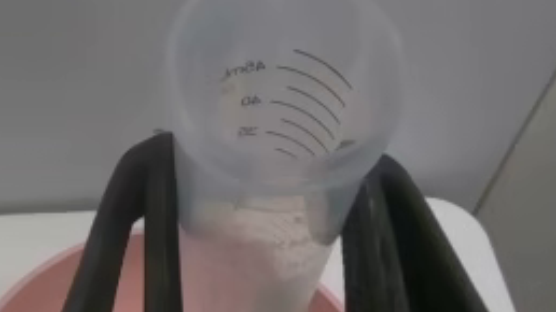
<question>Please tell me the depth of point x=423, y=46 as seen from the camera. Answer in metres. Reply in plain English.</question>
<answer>The image puts point x=423, y=46 at a depth of 0.31 m.</answer>
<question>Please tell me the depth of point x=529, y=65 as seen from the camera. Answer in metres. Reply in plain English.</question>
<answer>The image puts point x=529, y=65 at a depth of 0.34 m.</answer>
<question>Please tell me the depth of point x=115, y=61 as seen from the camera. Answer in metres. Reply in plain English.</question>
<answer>The image puts point x=115, y=61 at a depth of 0.29 m.</answer>
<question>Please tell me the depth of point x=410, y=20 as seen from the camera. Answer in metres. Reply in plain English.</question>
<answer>The image puts point x=410, y=20 at a depth of 0.30 m.</answer>
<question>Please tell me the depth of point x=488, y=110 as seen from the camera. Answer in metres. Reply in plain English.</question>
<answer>The image puts point x=488, y=110 at a depth of 0.36 m.</answer>
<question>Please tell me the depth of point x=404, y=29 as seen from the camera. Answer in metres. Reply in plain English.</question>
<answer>The image puts point x=404, y=29 at a depth of 0.30 m.</answer>
